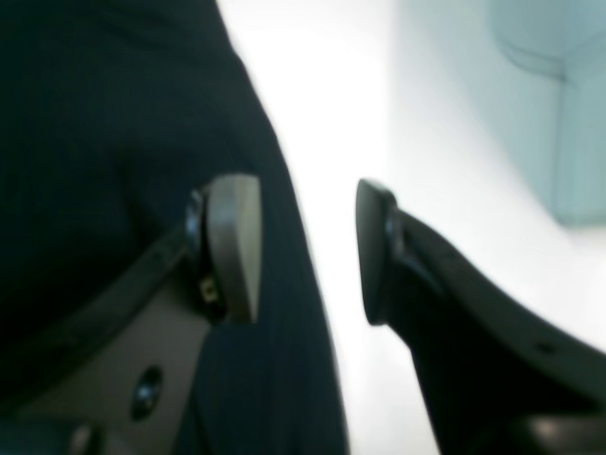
> Out of the spot at pixel (x=141, y=97) and the spot at pixel (x=280, y=111), which one is the farther away?
the spot at pixel (x=280, y=111)
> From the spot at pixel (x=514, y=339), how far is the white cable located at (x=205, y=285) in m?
I'd need a view that shows the white cable, and this one doesn't.
> Along the optical axis, what's the offset from the black fabric located at (x=59, y=158) to the spot at pixel (x=390, y=335) in m?
0.05 m
